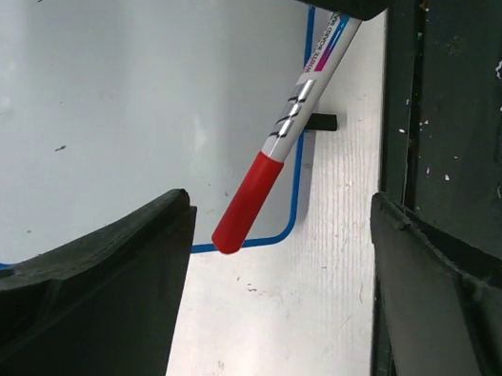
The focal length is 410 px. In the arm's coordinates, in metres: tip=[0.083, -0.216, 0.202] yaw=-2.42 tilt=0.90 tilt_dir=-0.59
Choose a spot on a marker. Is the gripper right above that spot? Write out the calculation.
Marker: pixel (257, 171)
Going straight down, the gripper lands at: (363, 169)
Offset right in the picture ~ -0.008 m
Offset up in the picture ~ 0.009 m
Picture right, in the arm's axes = (cos(yaw), sin(yaw)) = (cos(-2.42), sin(-2.42)) = (-0.751, -0.661)
Picture up, in the arm's axes = (-sin(yaw), cos(yaw)) = (0.661, -0.751)
Move = offset right * picture right + offset up * picture up = -0.008 * (-0.751, -0.661) + 0.009 * (0.661, -0.751) = (0.012, -0.001) m
Target = tip + move = (0.083, -0.216) + (0.012, -0.001) = (0.095, -0.217) m
Length of the move = sqrt(0.012**2 + (-0.001)**2) = 0.012 m
Lined up (within 0.02 m)? 0.012 < 0.02, so yes
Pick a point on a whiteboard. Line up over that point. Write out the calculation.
Whiteboard: pixel (133, 71)
Going straight down, the gripper lands at: (363, 169)
Offset right in the picture ~ -0.122 m
Offset up in the picture ~ 0.064 m
Picture right, in the arm's axes = (cos(yaw), sin(yaw)) = (cos(-2.42), sin(-2.42)) = (-0.751, -0.661)
Picture up, in the arm's axes = (-sin(yaw), cos(yaw)) = (0.661, -0.751)
Move = offset right * picture right + offset up * picture up = -0.122 * (-0.751, -0.661) + 0.064 * (0.661, -0.751) = (0.134, 0.033) m
Target = tip + move = (0.083, -0.216) + (0.134, 0.033) = (0.217, -0.183) m
Length of the move = sqrt(0.134**2 + 0.033**2) = 0.138 m
Already lined up (within 0.02 m)? 0.138 >= 0.02, so no
